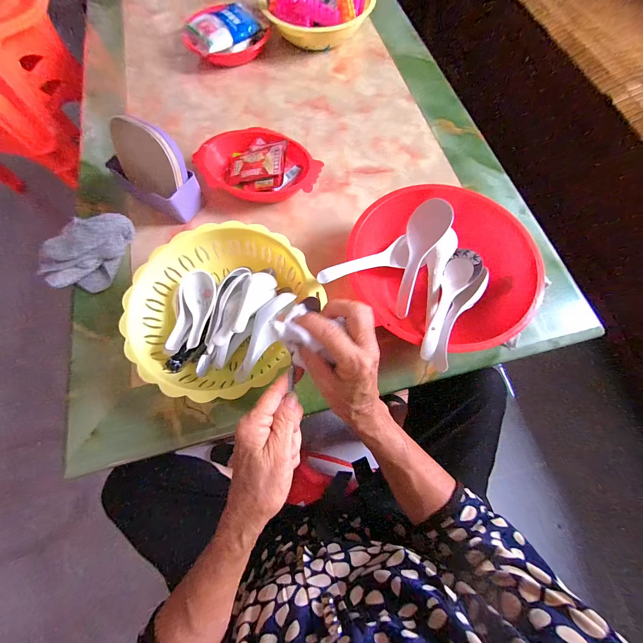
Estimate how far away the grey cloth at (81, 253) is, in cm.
44.6
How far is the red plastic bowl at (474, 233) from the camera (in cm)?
41.1
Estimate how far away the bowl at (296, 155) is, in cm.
50.7
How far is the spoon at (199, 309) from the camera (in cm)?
38.2
